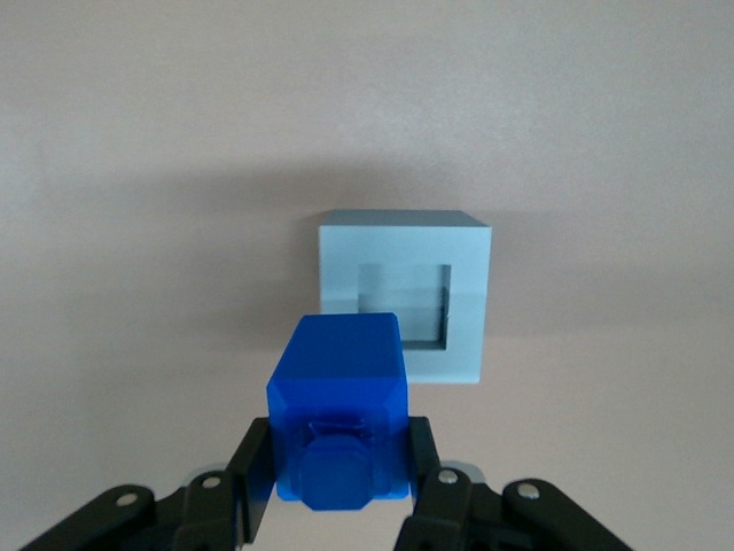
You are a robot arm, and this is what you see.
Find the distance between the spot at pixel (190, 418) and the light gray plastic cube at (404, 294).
Approximately 207 millimeters.
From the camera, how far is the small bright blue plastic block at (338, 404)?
The small bright blue plastic block at (338, 404) sits about 137 millimeters away.
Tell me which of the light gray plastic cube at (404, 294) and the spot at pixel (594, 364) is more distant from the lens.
The spot at pixel (594, 364), it's more distant.
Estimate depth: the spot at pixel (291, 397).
About 138 millimeters.
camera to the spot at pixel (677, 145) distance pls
296 millimeters from the camera.
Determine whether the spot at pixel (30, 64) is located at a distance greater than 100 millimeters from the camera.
yes
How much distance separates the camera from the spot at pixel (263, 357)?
328 millimeters, roughly.
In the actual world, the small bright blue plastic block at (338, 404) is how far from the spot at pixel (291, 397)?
approx 15 millimeters
